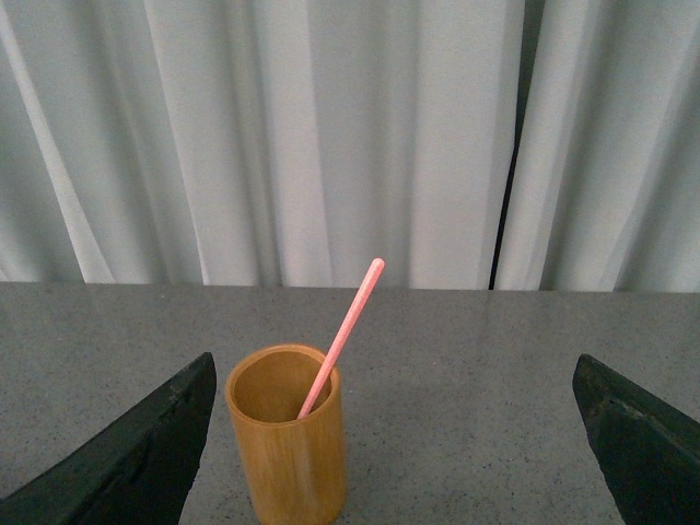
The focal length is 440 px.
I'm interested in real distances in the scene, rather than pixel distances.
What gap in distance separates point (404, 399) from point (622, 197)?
0.403 metres

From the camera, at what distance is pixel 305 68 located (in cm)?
49.0

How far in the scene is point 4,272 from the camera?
0.693 meters

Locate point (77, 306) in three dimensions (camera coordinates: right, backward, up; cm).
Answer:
(-40.0, -63.2, -5.7)

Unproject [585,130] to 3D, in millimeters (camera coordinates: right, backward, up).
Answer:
(311, -571, 182)

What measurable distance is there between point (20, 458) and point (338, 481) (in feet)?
1.029

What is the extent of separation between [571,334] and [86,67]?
692 mm

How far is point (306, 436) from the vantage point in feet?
0.939

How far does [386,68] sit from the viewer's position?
1.722ft

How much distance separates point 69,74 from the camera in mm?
520

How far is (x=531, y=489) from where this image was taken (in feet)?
1.226

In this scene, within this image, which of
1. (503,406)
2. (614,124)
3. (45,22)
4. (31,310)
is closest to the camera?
(503,406)

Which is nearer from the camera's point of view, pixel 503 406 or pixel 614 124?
pixel 503 406

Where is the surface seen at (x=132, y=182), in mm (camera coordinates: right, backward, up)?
(-314, -625, 124)

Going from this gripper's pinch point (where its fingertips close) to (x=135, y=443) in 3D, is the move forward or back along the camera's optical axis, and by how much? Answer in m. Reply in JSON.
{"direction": "back", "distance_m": 0.031}

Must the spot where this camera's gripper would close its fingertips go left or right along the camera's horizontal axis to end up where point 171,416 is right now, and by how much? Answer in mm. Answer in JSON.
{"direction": "left", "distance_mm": 40}

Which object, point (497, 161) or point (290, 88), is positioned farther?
point (497, 161)

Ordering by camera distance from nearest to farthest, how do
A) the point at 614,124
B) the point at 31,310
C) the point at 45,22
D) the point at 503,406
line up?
the point at 503,406 < the point at 45,22 < the point at 614,124 < the point at 31,310

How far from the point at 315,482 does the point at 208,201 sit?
415 millimetres

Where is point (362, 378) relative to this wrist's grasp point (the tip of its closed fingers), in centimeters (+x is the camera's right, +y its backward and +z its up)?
(0.6, -39.6, -10.4)

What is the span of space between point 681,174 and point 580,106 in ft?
0.595

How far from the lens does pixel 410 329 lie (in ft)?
1.883

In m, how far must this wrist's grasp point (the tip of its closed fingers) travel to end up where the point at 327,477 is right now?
0.256

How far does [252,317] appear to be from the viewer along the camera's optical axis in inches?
23.71

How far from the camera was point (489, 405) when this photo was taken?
45.7 centimetres

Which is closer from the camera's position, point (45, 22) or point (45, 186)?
point (45, 22)

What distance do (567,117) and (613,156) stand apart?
0.311 ft
